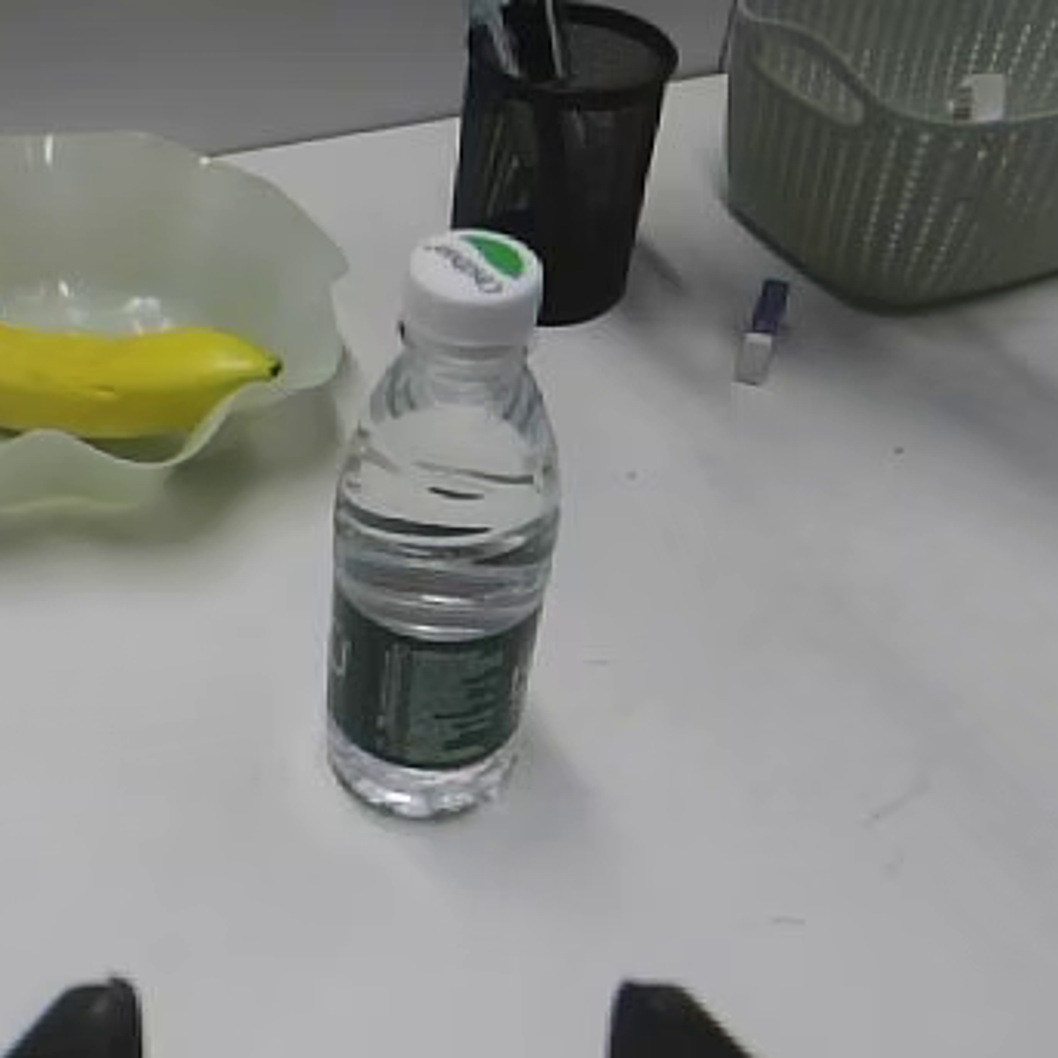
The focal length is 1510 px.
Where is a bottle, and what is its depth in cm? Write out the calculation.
Location: (436, 556)
Edges: (333, 519), (555, 529)
Span in the image = √((555 - 333)² + (529 - 519)²) = 222 px
Actual span ≈ 5.7 cm
Depth = focal length · actual span / span in the image = 1510 · 5.7 / 222 = 38.8 cm
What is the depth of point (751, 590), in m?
0.527
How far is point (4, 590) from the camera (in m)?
0.514
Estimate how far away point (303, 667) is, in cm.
49.4
